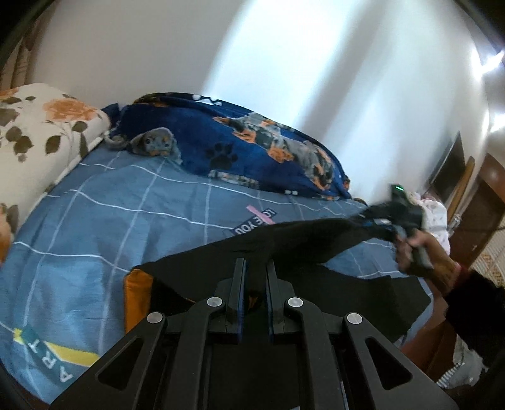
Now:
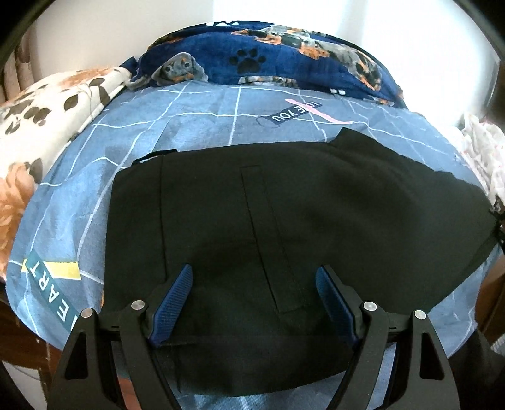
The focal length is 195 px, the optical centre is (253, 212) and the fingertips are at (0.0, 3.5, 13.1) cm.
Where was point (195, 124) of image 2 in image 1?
[173, 230]
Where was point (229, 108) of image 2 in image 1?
[201, 213]
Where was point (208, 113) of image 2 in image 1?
[184, 218]
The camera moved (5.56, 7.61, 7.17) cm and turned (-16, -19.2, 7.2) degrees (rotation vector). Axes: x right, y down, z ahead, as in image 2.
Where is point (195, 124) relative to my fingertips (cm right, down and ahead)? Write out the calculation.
Same point in image 1: (173, 230)
Lens distortion: too large to triangulate
Depth by eye ≈ 24.4 cm
Right of the camera ≈ -8.2 cm
Down from the camera ≈ -12.4 cm
From the fingertips = (right, down, depth) - fingertips = (-8.2, -12.4, 24.4) - (0.0, 3.5, 13.1) = (-8.2, -15.9, 11.3) cm
If I closed now, would that point be between the fingertips? no
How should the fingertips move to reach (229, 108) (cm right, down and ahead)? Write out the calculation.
Same point in image 1: (201, 213)
Lens distortion: too large to triangulate
Depth by eye ≈ 28.2 cm
Right of the camera ≈ -3.8 cm
Down from the camera ≈ -16.9 cm
From the fingertips = (right, down, depth) - fingertips = (-3.8, -16.9, 28.2) - (0.0, 3.5, 13.1) = (-3.8, -20.4, 15.1) cm
If I closed now, would that point be between the fingertips? no
